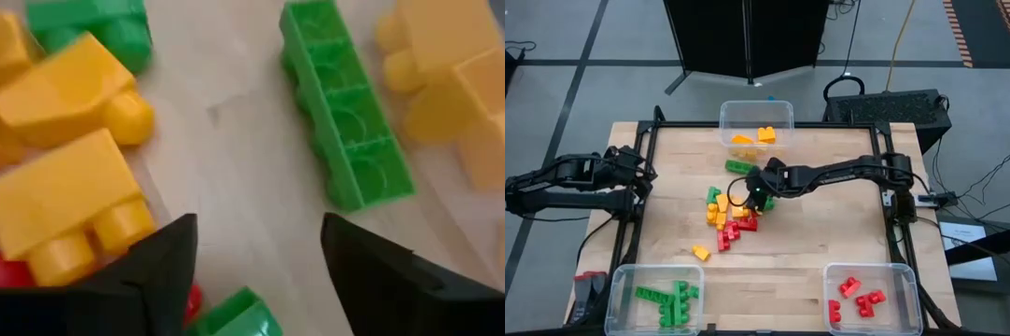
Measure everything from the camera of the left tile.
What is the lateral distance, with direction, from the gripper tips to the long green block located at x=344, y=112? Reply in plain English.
54 mm right, roughly.
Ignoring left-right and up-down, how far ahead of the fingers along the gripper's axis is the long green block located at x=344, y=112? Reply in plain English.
I'd say 85 mm.
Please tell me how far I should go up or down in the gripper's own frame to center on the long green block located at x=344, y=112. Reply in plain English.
Roughly 25 mm up.
